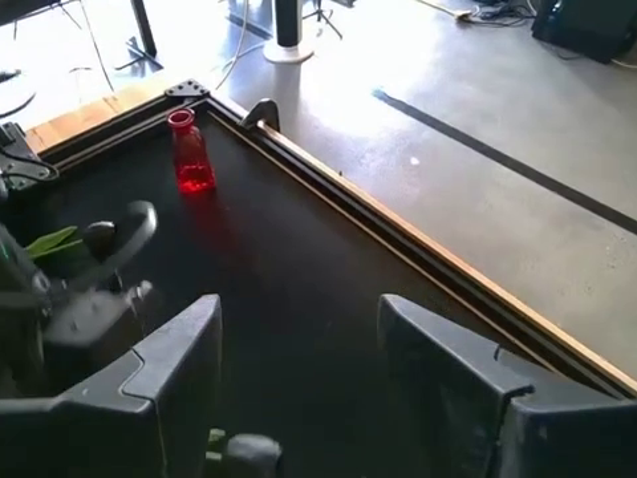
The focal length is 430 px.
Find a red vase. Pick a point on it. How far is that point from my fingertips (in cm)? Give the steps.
Where the fingertips would meet: at (310, 313), depth ≈ 10.9 cm
Red vase: at (194, 170), depth ≈ 60.8 cm
Ahead = object depth - fingertip depth = 60.8 - 10.9 = 49.9 cm
Right of the fingertips ≈ -11.5 cm
Down from the fingertips ≈ -11.5 cm
Straight-line distance = sqrt(ahead^2 + right^2 + down^2) = sqrt(49.9^2 + (-11.5)^2 + (-11.5)^2) = 52.5 cm
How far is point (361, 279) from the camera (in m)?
0.513
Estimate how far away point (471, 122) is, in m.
2.076
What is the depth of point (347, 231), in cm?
56.2
